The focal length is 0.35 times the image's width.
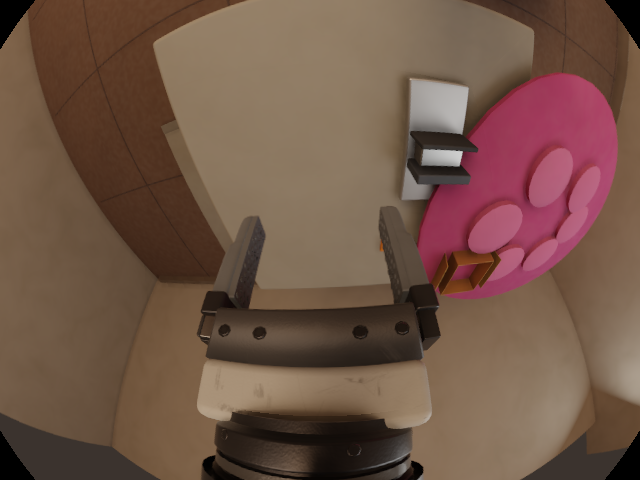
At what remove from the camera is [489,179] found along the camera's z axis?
1.225ft

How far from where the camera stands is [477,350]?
1.38 metres

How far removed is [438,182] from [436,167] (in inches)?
1.26

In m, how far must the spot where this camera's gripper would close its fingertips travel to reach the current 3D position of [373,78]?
0.32

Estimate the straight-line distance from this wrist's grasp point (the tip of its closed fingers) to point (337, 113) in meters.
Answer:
0.30

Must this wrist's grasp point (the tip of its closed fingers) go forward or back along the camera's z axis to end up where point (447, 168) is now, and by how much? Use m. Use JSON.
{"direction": "forward", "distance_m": 0.220}

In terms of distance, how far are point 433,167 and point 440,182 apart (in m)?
0.03

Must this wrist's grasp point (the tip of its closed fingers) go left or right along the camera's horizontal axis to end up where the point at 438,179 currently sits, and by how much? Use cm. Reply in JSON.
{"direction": "right", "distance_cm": 20.5}

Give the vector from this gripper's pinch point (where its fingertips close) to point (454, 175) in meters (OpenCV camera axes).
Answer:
(0.236, -0.102, 0.203)

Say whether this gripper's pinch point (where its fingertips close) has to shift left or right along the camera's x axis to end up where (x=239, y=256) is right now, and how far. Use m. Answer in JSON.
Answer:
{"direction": "left", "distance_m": 0.039}

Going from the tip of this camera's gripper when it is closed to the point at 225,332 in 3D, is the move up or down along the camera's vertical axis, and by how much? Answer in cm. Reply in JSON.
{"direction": "down", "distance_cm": 4.2}

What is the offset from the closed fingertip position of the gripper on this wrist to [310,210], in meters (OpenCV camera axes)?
(-0.022, -0.057, 0.381)

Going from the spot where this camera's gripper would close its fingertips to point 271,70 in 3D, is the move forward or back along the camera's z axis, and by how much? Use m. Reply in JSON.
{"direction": "forward", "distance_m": 0.159}

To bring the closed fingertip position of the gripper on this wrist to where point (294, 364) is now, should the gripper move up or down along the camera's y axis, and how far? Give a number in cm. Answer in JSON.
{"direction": "down", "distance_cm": 4.7}

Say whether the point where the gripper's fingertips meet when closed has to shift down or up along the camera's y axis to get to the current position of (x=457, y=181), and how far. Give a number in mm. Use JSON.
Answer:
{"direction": "up", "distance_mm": 94}

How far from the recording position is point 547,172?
0.30 metres

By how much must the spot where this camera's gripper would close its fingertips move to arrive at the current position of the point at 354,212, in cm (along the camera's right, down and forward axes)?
(8.0, -5.3, 38.3)

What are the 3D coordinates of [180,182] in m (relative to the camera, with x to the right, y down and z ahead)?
(-0.975, -0.402, 1.325)

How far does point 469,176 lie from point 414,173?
0.11 m

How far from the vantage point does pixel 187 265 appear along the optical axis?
2.05m
